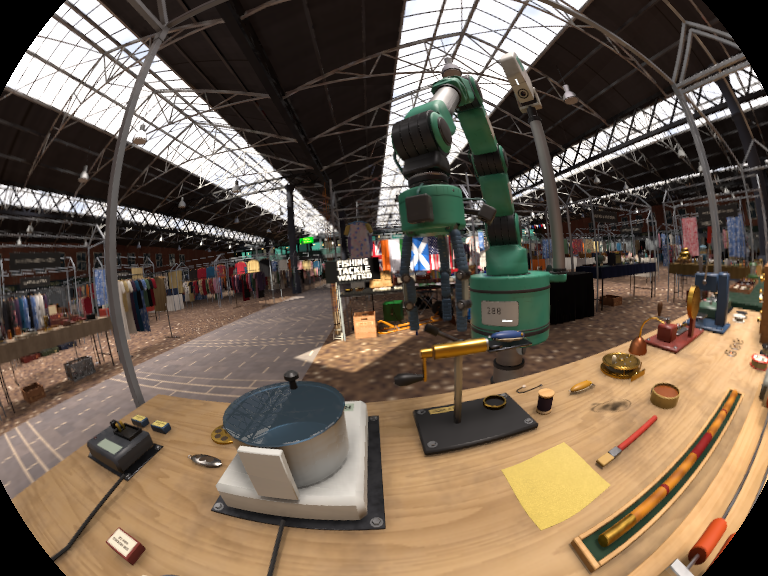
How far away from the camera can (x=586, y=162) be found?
7.67m

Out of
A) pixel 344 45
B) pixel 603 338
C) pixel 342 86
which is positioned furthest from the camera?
pixel 342 86

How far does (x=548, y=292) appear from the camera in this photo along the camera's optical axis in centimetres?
84.3

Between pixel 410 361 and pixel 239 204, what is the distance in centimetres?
2189.4

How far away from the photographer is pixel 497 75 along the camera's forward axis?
6.87 m

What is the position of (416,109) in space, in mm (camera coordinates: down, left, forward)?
(-319, -58, 384)

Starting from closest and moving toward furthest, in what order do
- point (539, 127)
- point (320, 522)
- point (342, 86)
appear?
point (320, 522), point (539, 127), point (342, 86)

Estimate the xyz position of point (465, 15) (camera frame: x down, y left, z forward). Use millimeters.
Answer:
(-8519, -2548, 4533)

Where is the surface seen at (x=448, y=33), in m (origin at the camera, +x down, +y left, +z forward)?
(-8.354, -2.117, 5.356)

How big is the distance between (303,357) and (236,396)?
1205 mm

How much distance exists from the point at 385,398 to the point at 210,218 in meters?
21.78

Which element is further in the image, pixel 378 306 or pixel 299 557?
pixel 378 306

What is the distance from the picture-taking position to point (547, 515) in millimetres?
168

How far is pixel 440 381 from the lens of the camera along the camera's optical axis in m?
2.25

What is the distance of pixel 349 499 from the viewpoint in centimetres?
21.1

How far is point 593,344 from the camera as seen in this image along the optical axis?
234.3 centimetres

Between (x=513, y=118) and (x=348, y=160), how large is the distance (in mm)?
8586

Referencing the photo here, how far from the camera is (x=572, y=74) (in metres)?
4.90

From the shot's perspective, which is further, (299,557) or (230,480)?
(230,480)

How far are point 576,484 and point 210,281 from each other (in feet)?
42.19

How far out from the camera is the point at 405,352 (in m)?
3.15

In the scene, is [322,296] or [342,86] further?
[322,296]

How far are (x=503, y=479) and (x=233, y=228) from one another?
27.37m
